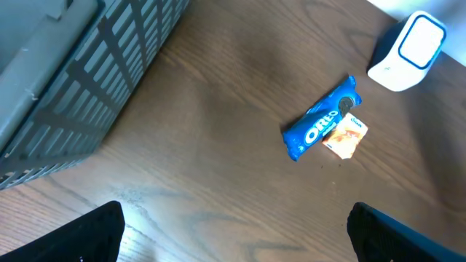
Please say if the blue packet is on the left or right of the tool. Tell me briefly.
Confirmed: right.

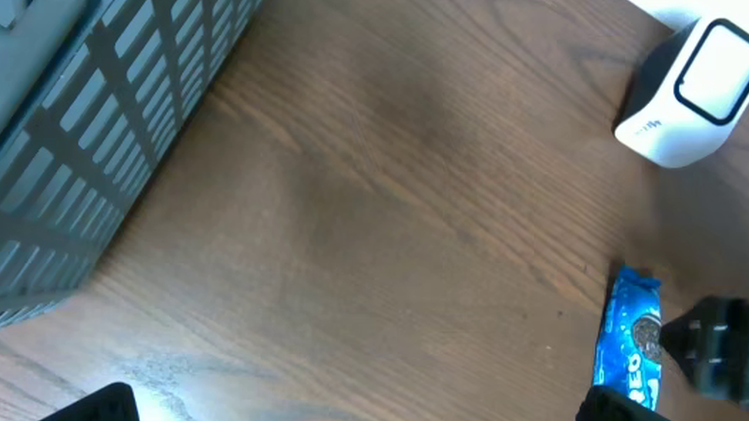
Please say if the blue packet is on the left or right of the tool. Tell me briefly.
Confirmed: right.

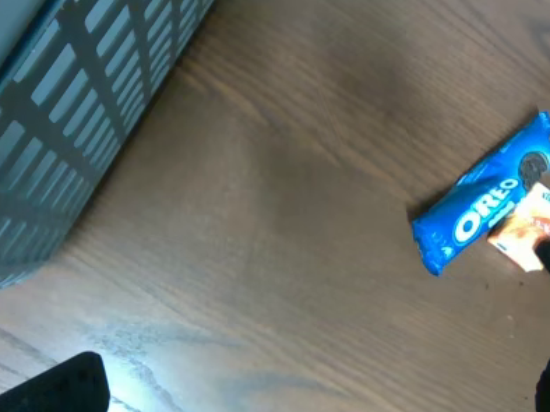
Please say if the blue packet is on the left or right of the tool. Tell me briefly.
Confirmed: right.

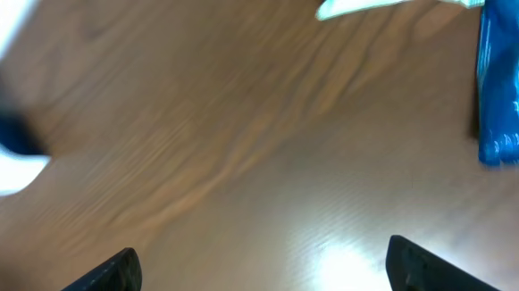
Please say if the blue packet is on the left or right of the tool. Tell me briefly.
Confirmed: right.

